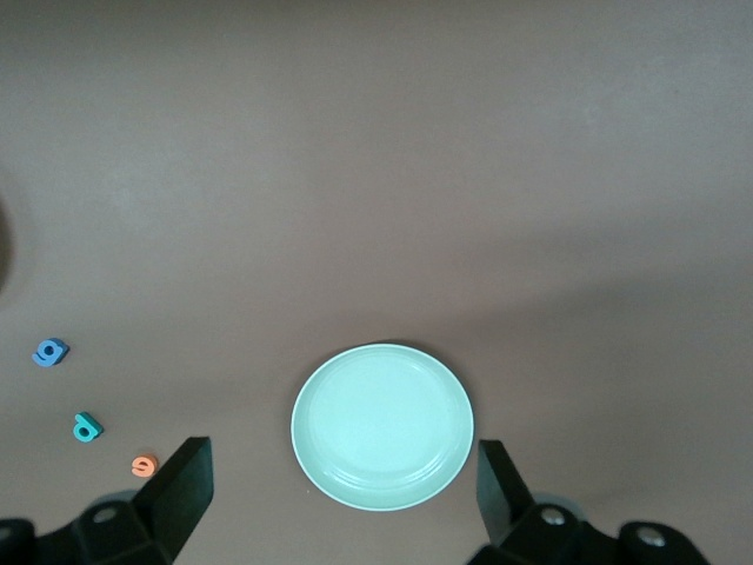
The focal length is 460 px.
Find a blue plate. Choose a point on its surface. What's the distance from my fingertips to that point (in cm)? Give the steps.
Where the fingertips would meet: at (349, 450), depth ≈ 16.4 cm
Blue plate: at (382, 424), depth ≈ 51.6 cm
Ahead = object depth - fingertip depth = 51.6 - 16.4 = 35.2 cm
Right of the fingertips ≈ 1.5 cm
Down from the fingertips ≈ 9.9 cm
Total distance = sqrt(ahead^2 + right^2 + down^2) = sqrt(35.2^2 + 1.5^2 + 9.9^2) = 36.6 cm
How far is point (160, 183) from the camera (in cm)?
46.6
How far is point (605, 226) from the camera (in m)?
0.476
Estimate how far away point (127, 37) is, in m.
0.440
